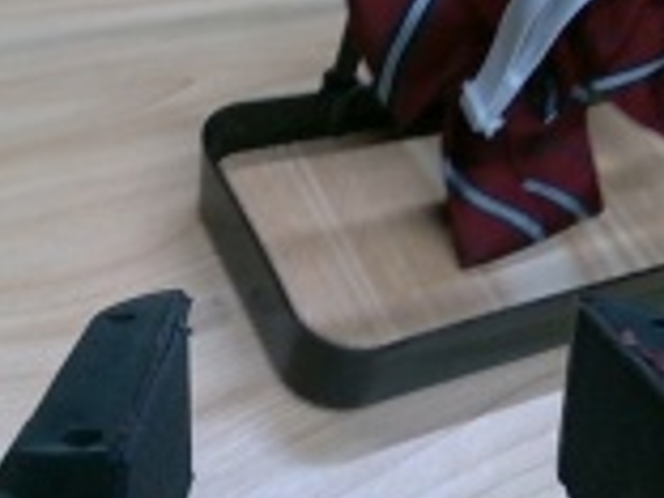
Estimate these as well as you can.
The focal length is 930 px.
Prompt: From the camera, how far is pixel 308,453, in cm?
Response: 24.5

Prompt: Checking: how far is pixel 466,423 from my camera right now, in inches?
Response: 10.3

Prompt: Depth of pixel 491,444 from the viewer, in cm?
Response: 25.9

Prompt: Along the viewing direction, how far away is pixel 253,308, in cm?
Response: 26.5

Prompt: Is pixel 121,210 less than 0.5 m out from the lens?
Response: yes

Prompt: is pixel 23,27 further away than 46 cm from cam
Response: no

